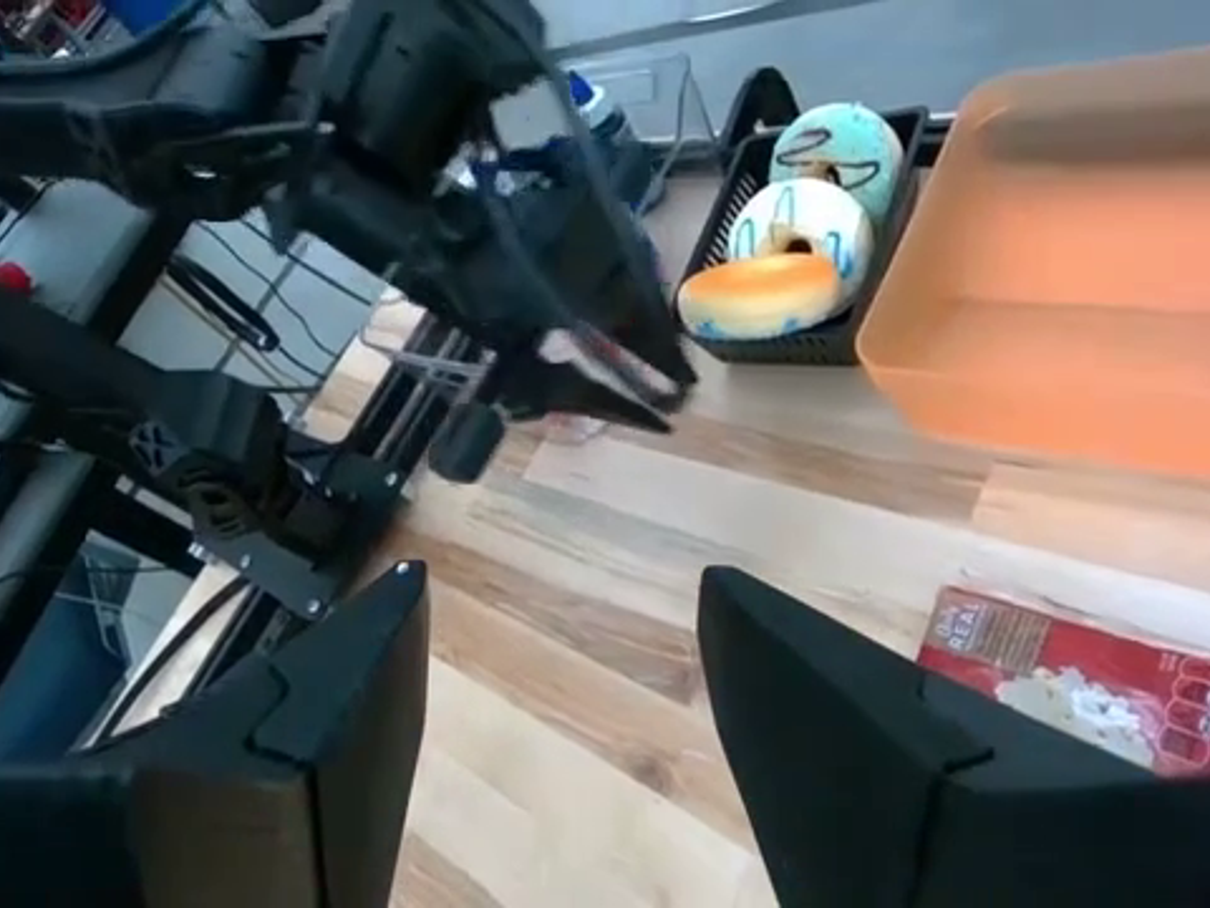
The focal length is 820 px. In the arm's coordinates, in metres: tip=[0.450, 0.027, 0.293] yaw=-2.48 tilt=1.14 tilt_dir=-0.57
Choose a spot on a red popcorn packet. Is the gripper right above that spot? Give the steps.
Red popcorn packet: at (1148, 697)
Going straight down, the gripper lands: below the picture
Error right in the picture ≈ 0.075 m
Error up in the picture ≈ 0.063 m
Picture right, in the arm's axes = (cos(yaw), sin(yaw)) = (cos(-2.48), sin(-2.48)) = (-0.789, -0.614)
Picture up, in the arm's axes = (-sin(yaw), cos(yaw)) = (0.614, -0.789)
Move = error right · picture right + error up · picture up = 0.075 · (-0.789, -0.614) + 0.063 · (0.614, -0.789) = (-0.020, -0.096) m
New position = tip + move = (0.450, 0.027) + (-0.020, -0.096) = (0.430, -0.069) m
Length of the move = √((-0.020)² + (-0.096)²) = 0.098 m
Lined up (within 0.02 m)? 0.098 ≥ 0.02, so no
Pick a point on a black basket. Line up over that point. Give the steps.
Black basket: at (823, 344)
Going straight down, the gripper lands: below the picture
Error right in the picture ≈ 0.012 m
Error up in the picture ≈ 0.274 m
Picture right, in the arm's axes = (cos(yaw), sin(yaw)) = (cos(-2.48), sin(-2.48)) = (-0.789, -0.614)
Picture up, in the arm's axes = (-sin(yaw), cos(yaw)) = (0.614, -0.789)
Move = error right · picture right + error up · picture up = 0.012 · (-0.789, -0.614) + 0.274 · (0.614, -0.789) = (0.159, -0.224) m
New position = tip + move = (0.450, 0.027) + (0.159, -0.224) = (0.609, -0.197) m
Length of the move = √(0.159² + (-0.224)²) = 0.275 m
Lined up before moving (within 0.02 m)? 0.275 ≥ 0.02, so no
